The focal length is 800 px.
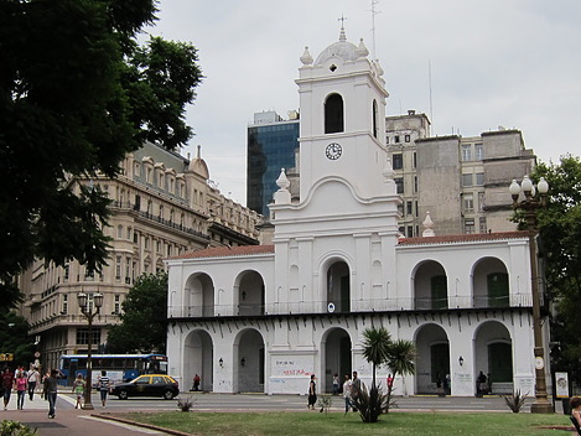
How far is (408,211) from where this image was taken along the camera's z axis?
79.2 meters

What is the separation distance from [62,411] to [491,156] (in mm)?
53848

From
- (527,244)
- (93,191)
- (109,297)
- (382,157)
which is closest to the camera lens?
(93,191)

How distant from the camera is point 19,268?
65.2 ft

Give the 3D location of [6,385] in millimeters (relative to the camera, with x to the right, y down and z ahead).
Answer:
(-11568, 6847, 33070)

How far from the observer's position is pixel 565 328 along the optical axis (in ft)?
242

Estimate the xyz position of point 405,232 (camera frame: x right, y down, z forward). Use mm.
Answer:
(11299, 1396, 78349)

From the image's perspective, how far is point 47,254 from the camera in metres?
19.2

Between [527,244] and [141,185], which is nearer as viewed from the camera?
[527,244]

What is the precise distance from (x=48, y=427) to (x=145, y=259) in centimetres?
5460

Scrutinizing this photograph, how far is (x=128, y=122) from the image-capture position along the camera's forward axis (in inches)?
764

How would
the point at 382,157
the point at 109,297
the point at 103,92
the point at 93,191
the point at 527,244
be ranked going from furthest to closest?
the point at 109,297 > the point at 382,157 > the point at 527,244 > the point at 93,191 > the point at 103,92

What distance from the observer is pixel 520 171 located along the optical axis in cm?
7399

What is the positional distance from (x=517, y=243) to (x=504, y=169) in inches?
1164

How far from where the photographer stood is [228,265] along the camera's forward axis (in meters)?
54.3

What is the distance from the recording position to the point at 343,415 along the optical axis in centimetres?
2550

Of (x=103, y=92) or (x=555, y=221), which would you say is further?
(x=555, y=221)

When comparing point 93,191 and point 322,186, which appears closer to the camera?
point 93,191

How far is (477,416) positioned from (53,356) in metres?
59.0

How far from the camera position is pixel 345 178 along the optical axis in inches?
2014

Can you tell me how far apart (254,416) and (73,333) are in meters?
49.4

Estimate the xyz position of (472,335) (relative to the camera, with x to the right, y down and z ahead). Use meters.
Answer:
(10.68, 6.86, 46.85)

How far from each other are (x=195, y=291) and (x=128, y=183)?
2167 centimetres
